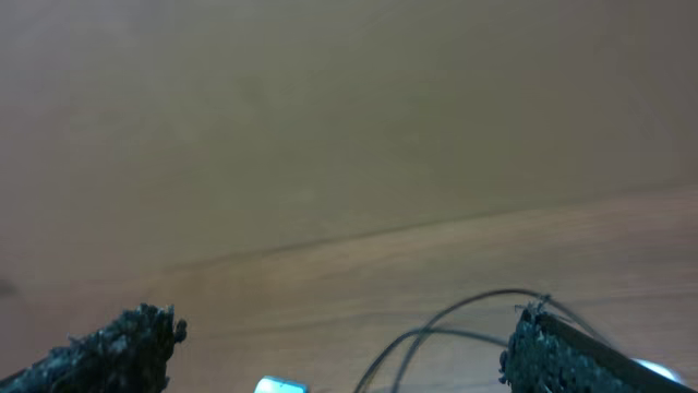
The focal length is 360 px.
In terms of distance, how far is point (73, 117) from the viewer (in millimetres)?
538

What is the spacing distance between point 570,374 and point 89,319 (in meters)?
0.872

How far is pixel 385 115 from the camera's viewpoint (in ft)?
1.586

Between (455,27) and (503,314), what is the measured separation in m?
0.349

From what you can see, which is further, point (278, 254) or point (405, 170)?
point (278, 254)

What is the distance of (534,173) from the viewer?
517mm

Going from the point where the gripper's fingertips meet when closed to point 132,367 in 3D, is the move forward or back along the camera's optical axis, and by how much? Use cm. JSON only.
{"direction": "back", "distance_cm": 1.7}

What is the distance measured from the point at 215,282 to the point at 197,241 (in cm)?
8.9

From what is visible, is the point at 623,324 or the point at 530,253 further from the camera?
the point at 530,253

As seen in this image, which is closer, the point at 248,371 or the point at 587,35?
the point at 587,35

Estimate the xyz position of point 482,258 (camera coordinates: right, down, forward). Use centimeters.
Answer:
(19.7, 9.1, 51.0)

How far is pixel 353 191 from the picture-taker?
0.573 metres

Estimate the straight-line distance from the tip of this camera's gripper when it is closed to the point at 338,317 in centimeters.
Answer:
44.3

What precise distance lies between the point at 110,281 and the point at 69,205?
0.212m

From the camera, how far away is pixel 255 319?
56.3cm

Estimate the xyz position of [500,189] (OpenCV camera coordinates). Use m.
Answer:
(0.236, -0.009, 0.541)

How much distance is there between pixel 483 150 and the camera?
0.501 meters

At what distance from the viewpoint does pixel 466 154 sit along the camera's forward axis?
0.508 m

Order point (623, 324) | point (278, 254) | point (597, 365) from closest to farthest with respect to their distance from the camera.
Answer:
point (597, 365), point (623, 324), point (278, 254)

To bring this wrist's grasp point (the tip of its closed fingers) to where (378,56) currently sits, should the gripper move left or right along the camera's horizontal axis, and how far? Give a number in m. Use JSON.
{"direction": "right", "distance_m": 0.041}

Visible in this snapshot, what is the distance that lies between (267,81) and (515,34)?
307mm

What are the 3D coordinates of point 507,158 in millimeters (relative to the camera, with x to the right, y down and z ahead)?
(232, -52, 507)

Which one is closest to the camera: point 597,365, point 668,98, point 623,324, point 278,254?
point 597,365

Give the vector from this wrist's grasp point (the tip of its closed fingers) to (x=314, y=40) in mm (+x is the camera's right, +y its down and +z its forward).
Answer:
(-38, -223, 336)

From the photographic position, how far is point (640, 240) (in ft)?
1.474

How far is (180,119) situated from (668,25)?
0.614m

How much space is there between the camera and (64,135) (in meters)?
0.561
